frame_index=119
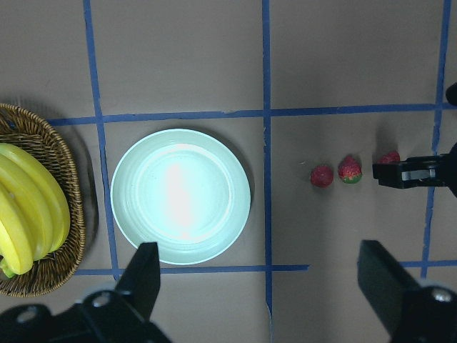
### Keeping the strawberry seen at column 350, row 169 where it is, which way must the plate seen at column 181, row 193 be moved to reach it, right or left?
Right.

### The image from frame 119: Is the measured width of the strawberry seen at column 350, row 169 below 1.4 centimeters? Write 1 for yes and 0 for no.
0

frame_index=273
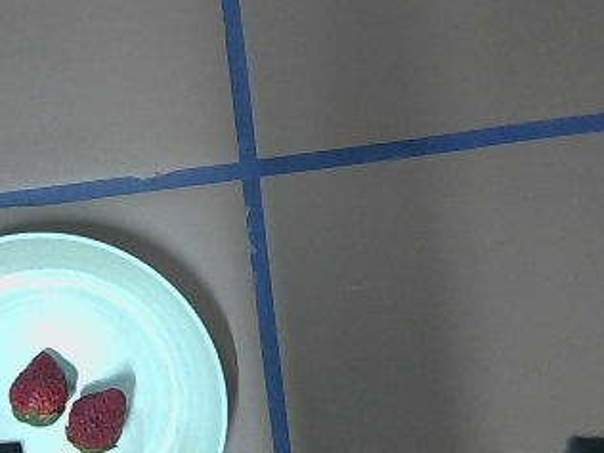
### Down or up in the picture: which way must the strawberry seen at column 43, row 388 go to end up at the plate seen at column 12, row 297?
Up.

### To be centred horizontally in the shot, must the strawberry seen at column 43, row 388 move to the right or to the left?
Right.

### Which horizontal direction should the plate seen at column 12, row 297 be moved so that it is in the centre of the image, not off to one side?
Right.

